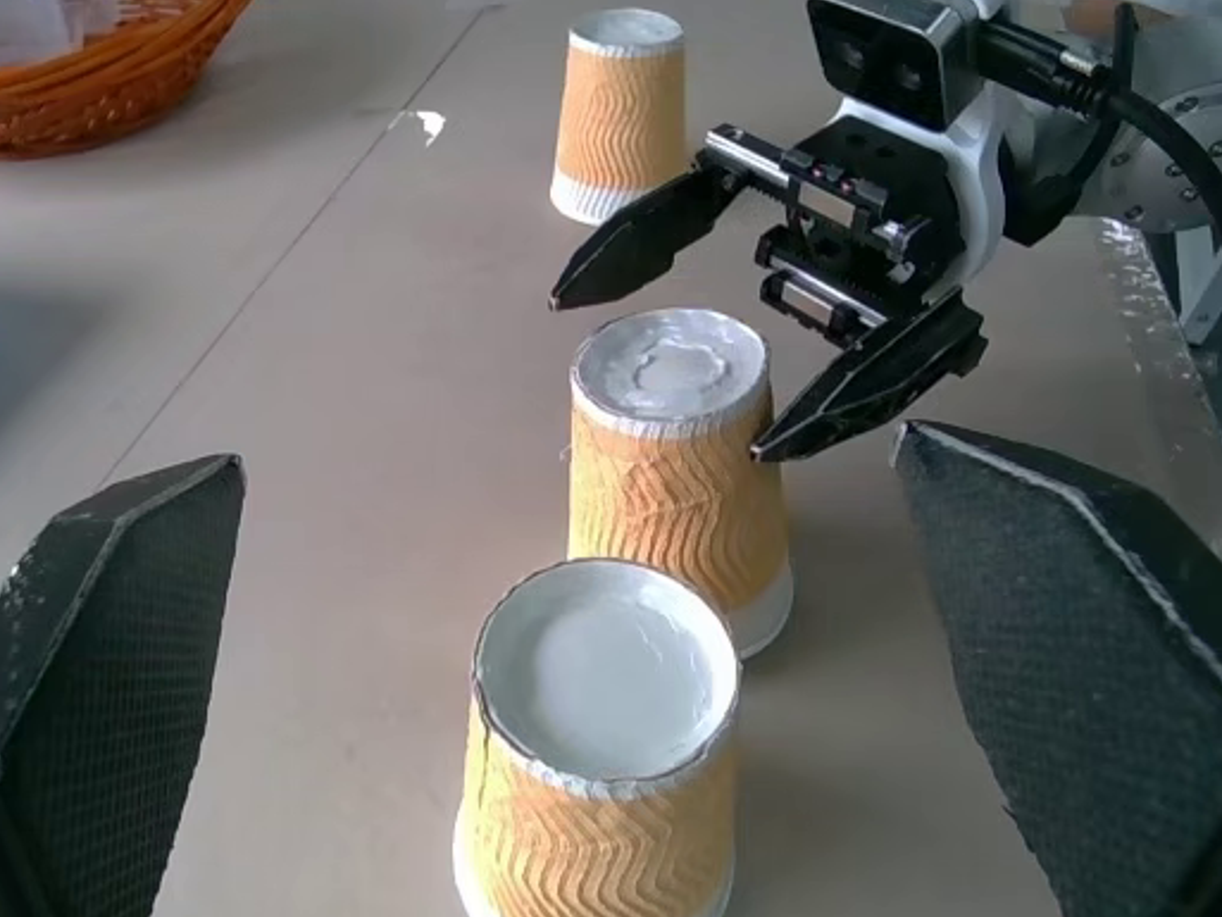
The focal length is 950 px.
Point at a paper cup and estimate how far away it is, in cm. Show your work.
Pixel: (591, 851)
Endpoints: (468, 769), (734, 785)
Size in pixels = sqrt((734 - 468)^2 + (785 - 769)^2) = 266 px
Real size ≈ 5.7 cm
Distance from the camera = focal length * real size / size in pixels = 950 * 5.7 / 266 = 20.4 cm
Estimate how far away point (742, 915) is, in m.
0.223
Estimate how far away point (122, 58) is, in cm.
49.6
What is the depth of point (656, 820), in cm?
18.6
